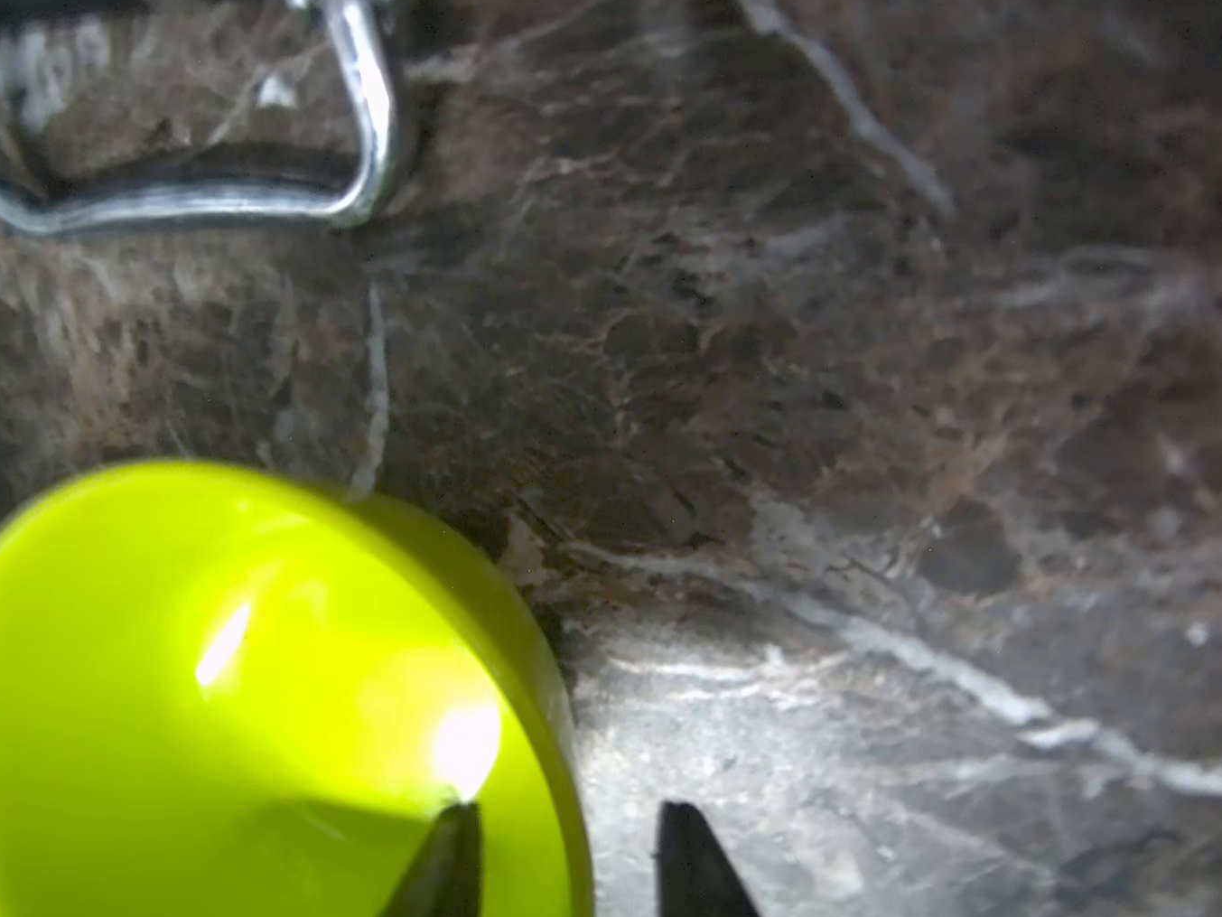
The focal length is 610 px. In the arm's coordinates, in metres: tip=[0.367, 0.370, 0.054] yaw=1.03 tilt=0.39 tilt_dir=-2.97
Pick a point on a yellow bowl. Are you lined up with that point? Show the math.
Yellow bowl: at (240, 670)
Spot straight below the gripper: (609, 702)
Offset right in the picture: about -0.075 m
Offset up in the picture: about 0.006 m
Picture right, in the arm's axes = (cos(yaw), sin(yaw)) = (cos(1.03), sin(1.03)) = (0.515, 0.857)
Picture up, in the arm's axes = (-sin(yaw), cos(yaw)) = (-0.857, 0.515)
Move = offset right * picture right + offset up * picture up = -0.075 * (0.515, 0.857) + 0.006 * (-0.857, 0.515) = (-0.044, -0.061) m
Target = tip + move = (0.367, 0.370) + (-0.044, -0.061) = (0.323, 0.309) m
Distance to move = sqrt((-0.044)^2 + (-0.061)^2) = 0.075 m
Lined up (within 0.02 m)? 0.075 >= 0.02, so no
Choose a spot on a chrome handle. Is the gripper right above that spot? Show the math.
Chrome handle: at (150, 200)
Spot straight below the gripper: (609, 702)
Offset right in the picture: about -0.095 m
Offset up in the picture: about 0.097 m
Picture right, in the arm's axes = (cos(yaw), sin(yaw)) = (cos(1.03), sin(1.03)) = (0.515, 0.857)
Picture up, in the arm's axes = (-sin(yaw), cos(yaw)) = (-0.857, 0.515)
Move = offset right * picture right + offset up * picture up = -0.095 * (0.515, 0.857) + 0.097 * (-0.857, 0.515) = (-0.132, -0.031) m
Target = tip + move = (0.367, 0.370) + (-0.132, -0.031) = (0.235, 0.339) m
Distance to move = sqrt((-0.132)^2 + (-0.031)^2) = 0.136 m
Lined up (within 0.02 m)? 0.136 >= 0.02, so no
